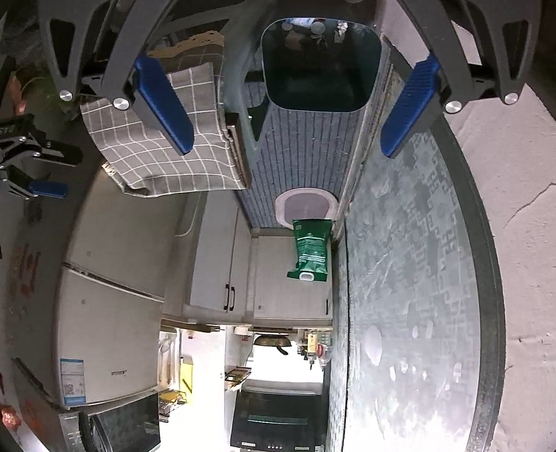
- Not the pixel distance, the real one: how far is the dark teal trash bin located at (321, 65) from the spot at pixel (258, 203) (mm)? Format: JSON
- {"value_mm": 996}
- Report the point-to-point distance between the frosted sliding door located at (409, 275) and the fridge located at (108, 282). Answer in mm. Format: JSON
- {"value_mm": 685}
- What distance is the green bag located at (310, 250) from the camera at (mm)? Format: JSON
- {"value_mm": 1561}
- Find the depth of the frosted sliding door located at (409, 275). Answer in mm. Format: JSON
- {"value_mm": 459}
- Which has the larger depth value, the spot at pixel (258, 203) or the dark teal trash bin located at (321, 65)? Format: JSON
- {"value": "spot at pixel (258, 203)"}
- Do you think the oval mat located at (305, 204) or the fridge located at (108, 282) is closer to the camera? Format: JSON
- {"value": "fridge"}
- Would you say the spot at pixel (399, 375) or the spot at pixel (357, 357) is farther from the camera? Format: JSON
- {"value": "spot at pixel (357, 357)"}
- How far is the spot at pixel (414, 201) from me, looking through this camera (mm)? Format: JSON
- {"value_mm": 442}
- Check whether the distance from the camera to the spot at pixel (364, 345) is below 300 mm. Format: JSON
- {"value": false}
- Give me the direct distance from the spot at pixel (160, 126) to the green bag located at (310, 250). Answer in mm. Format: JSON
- {"value_mm": 1518}
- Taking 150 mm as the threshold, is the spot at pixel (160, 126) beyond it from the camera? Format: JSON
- {"value": false}
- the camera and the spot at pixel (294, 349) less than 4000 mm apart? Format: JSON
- {"value": true}
